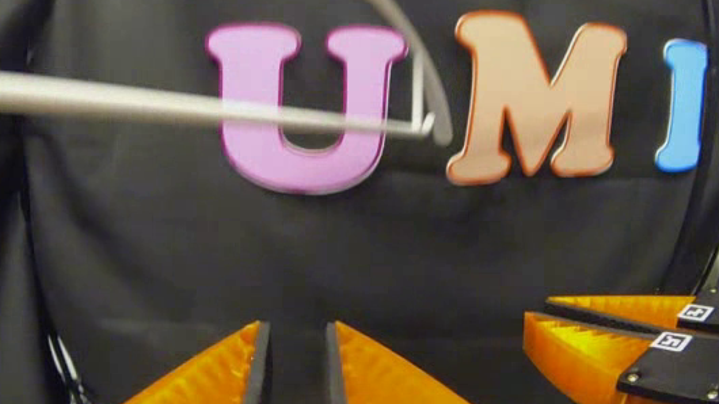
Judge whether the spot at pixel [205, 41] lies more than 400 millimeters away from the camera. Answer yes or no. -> Yes
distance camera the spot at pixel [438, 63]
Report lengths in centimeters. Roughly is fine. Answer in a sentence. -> From where the picture was taken, the spot at pixel [438, 63] is about 59 centimeters away.
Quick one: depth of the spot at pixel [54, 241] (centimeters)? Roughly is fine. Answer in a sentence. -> The depth of the spot at pixel [54, 241] is 63 centimeters.
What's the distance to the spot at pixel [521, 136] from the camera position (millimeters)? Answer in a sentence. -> The z-distance from the camera to the spot at pixel [521, 136] is 635 millimeters.
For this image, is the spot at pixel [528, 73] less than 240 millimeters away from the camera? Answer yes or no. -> No
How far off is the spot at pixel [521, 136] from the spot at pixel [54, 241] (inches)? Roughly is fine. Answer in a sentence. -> The spot at pixel [521, 136] lies at a distance from the spot at pixel [54, 241] of about 32 inches.
